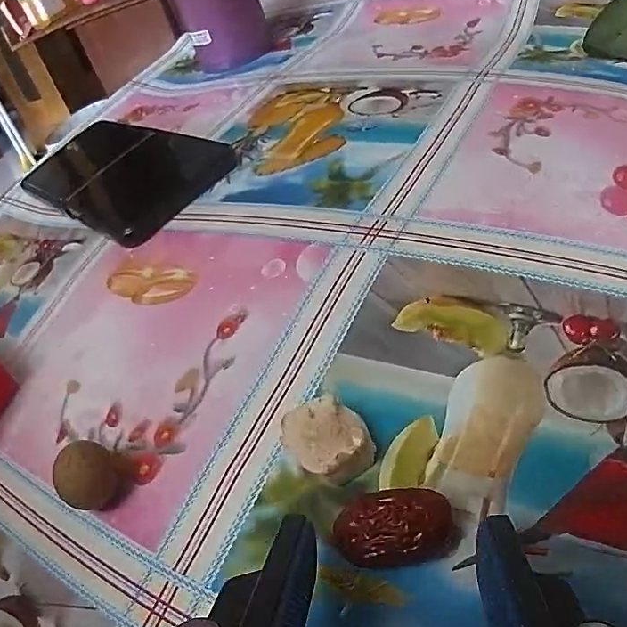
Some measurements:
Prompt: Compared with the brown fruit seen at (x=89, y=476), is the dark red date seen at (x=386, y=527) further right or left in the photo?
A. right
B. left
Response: A

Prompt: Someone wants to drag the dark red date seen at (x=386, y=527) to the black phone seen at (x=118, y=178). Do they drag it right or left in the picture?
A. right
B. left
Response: B

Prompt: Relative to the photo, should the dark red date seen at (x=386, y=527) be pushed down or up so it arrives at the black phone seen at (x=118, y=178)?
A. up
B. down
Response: A

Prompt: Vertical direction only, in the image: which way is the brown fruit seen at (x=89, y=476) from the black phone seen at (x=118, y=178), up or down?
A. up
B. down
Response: B

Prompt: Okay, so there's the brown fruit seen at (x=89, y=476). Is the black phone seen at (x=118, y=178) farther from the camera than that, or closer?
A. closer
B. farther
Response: B

